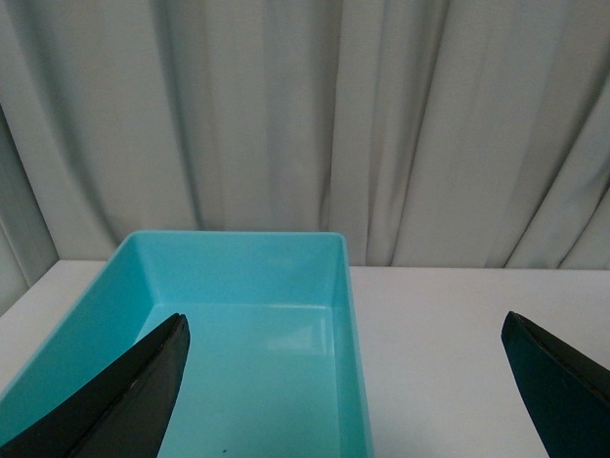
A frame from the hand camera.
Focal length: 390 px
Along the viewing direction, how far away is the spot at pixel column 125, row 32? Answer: 378 mm
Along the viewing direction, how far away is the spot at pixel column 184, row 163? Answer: 459 mm
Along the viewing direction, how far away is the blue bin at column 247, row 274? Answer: 450 mm
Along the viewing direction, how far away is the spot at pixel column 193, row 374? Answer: 384 mm
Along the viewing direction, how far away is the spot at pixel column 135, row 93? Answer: 409 mm
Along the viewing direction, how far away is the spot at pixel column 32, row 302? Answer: 478 mm
